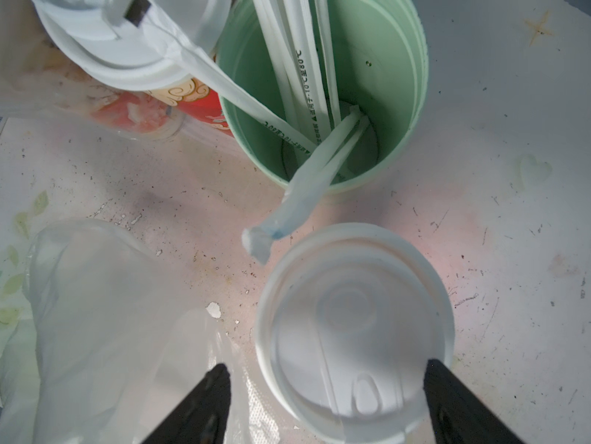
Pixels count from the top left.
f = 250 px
am i right that the surface at column 64, row 41 is further from camera than the surface at column 457, row 207
Answer in JSON.
=> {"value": false}
From the camera, how far is the surface at column 458, row 285? [m] A rough figure will do. Answer in JSON.
=> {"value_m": 0.26}
I wonder if the surface at column 184, row 286 is further away from the camera than the surface at column 319, row 69. Answer in JSON.
=> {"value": true}
What's the distance from my viewpoint to the surface at column 474, row 39? [m] A rough figure will do. Answer in JSON.
=> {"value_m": 0.26}
depth from camera for the surface at column 229, row 241
[m] A rough figure will do. Answer in JSON.
=> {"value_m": 0.30}
I need the actual distance from the surface at column 64, row 41 to the surface at column 229, row 241, not the on-screen one. [m] A rough figure will do. Answer in JSON.
=> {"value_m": 0.20}
